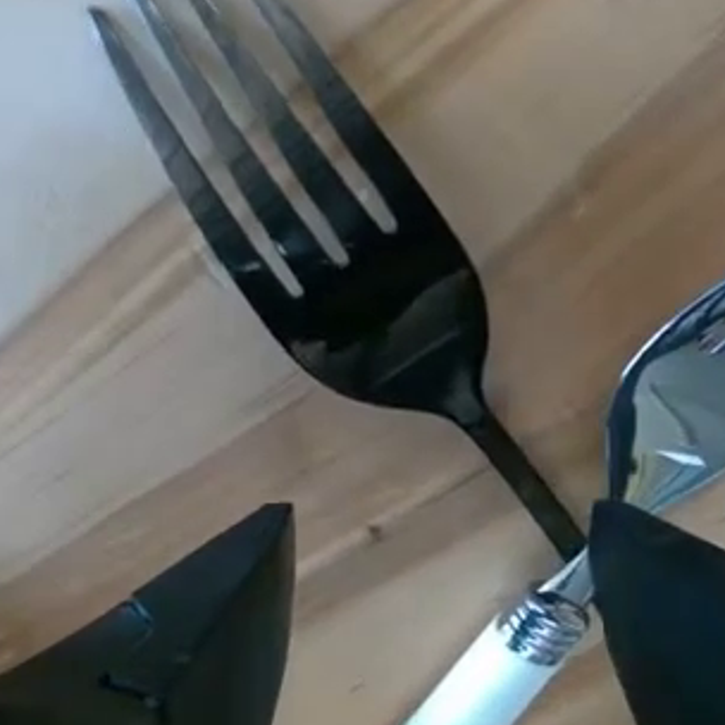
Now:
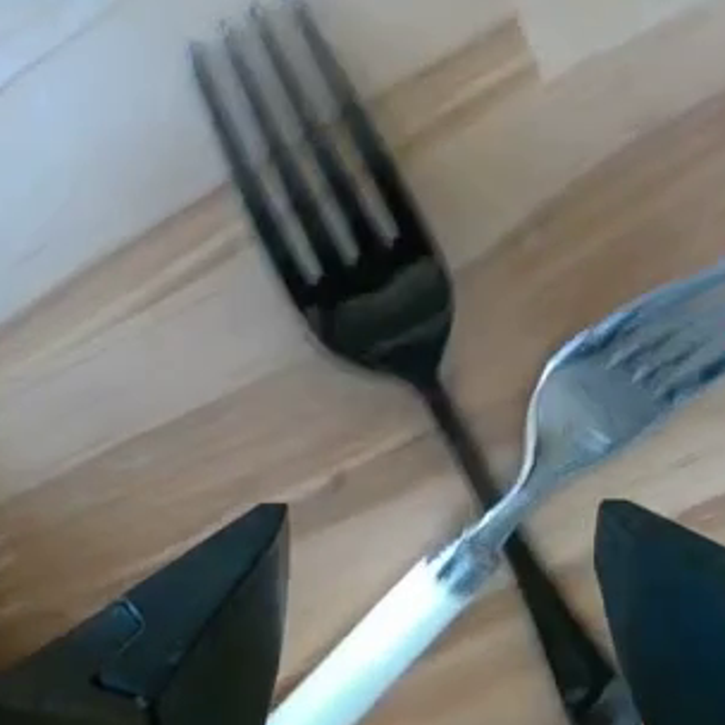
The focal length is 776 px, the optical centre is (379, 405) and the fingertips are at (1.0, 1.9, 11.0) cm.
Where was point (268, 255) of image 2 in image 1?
[229, 275]
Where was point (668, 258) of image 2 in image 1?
out of view
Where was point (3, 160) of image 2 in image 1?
out of view
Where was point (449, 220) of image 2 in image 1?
[462, 195]
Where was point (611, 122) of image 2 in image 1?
[679, 26]
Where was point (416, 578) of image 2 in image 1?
[487, 642]
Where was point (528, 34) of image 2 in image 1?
out of view
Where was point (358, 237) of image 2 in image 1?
[342, 234]
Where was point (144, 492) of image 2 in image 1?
[149, 565]
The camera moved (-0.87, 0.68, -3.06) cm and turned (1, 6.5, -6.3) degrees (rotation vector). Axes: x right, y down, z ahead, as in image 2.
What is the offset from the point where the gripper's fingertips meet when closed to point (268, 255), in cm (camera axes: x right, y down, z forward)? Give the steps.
Same point in image 1: (229, 275)
Lens distortion: small
Corrected for the turn = (229, 275) rotated by (-1, -6.5, 6.3) degrees = (151, 264)
Shift in x = 151 − 268 = -117 px
Pixels from centre = 151 − 379 = -228 px
Depth = (focal length × move right − pixels from centre × move ahead) ÷ shift = (776 × (-0.87) − (-228) × (-3.06)) ÷ (-117) = (-675.12 − 697.68) ÷ (-117) = -1372.8 ÷ (-117) = 11.7 cm
Right of the camera = (x − centre x) × depth ÷ focal length = (268 − 379) × 11.7 ÷ 776 = -1.7 cm
Down from the camera = (y − centre y) × depth ÷ focal length = (255 − 405) × 11.7 ÷ 776 = -2.3 cm
From the fingertips = (right, down, depth) − fingertips = (-1.7, -2.3, 11.7) − (1.0, 1.9, 11.0) = (-2.7, -4.2, 0.7) cm
Between the fingers? no
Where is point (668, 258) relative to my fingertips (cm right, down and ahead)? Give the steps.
Same point in image 1: out of view, so can't triangulate
Depth by eye ≈ 13.1 cm
Right of the camera = (x − centre x) × depth ÷ focal length = (668 − 379) × 13.1 ÷ 776 = 4.9 cm
Down from the camera = (y − centre y) × depth ÷ focal length = (258 − 405) × 13.1 ÷ 776 = -2.5 cm
From the fingertips = (right, down, depth) − fingertips = (4.9, -2.5, 13.1) − (1.0, 1.9, 11.0) = (3.9, -4.4, 2.1) cm
Between the fingers? no
